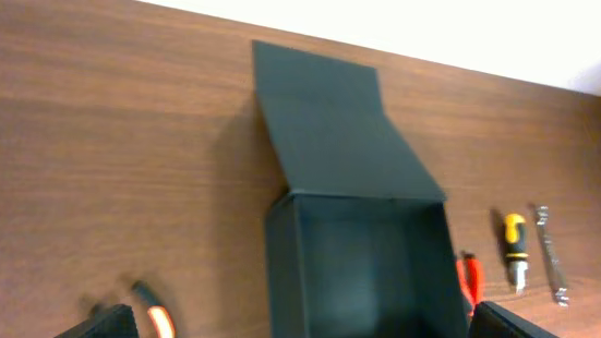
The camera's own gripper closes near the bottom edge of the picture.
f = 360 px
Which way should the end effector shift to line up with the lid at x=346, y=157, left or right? right
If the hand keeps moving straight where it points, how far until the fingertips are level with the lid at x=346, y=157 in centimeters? around 31.2 cm
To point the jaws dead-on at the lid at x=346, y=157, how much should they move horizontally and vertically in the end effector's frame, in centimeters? 4.6 cm right; 6.6 cm down
